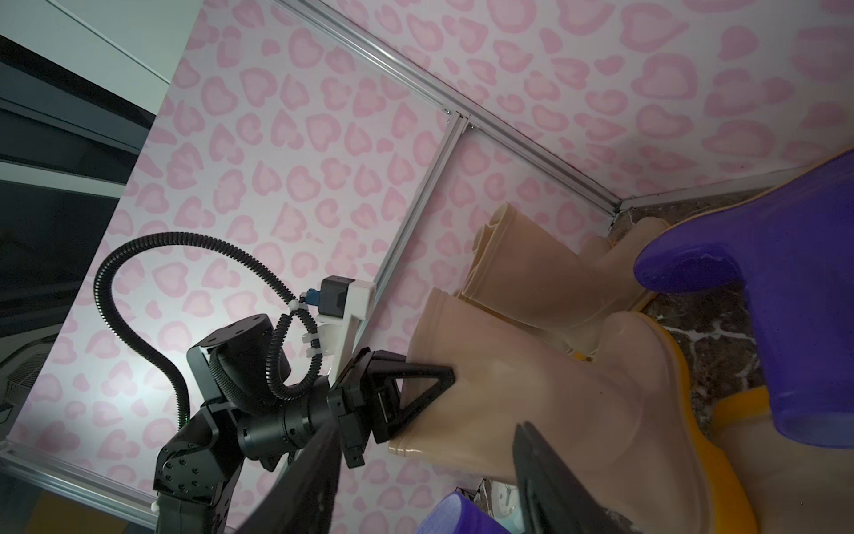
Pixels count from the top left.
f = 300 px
L/R of the beige boot near (554, 392) w.r.t. gripper:
right
the beige boot near (554, 392) along-axis offset from fingertips:
0.132m
